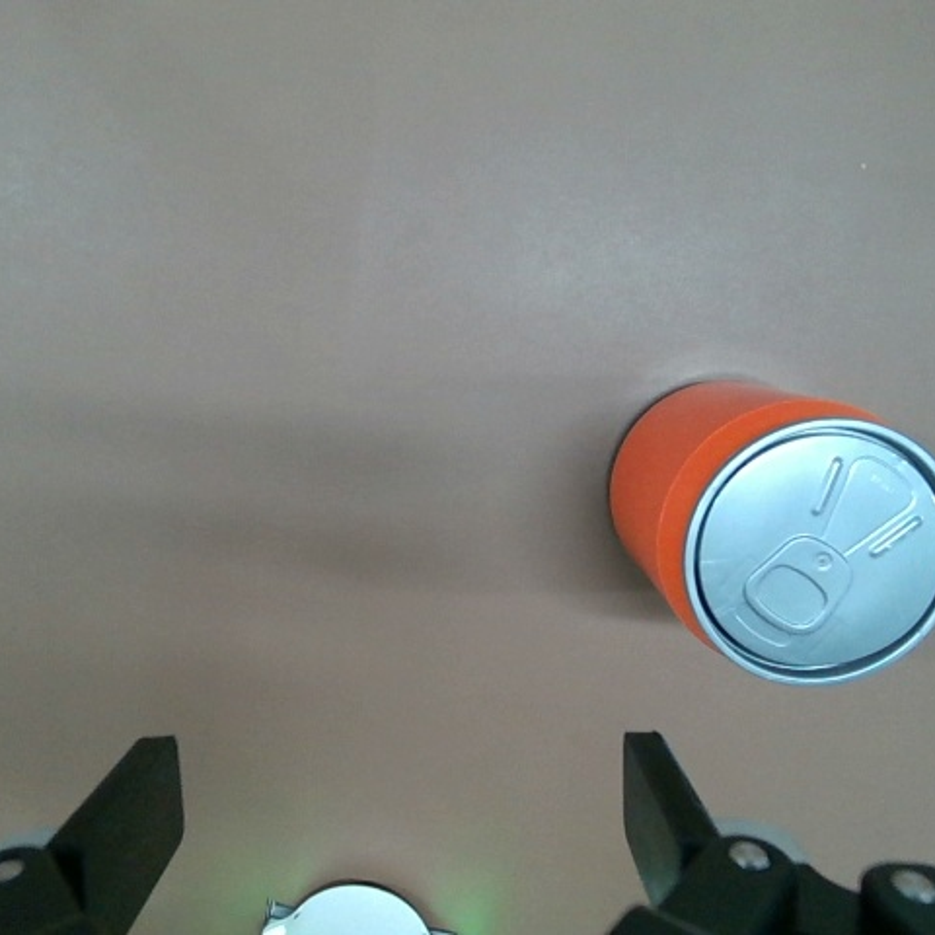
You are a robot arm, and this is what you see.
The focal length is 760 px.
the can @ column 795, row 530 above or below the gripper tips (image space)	above
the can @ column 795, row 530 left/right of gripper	right
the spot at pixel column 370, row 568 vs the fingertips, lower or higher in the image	higher
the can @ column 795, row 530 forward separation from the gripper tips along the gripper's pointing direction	28.3 centimetres
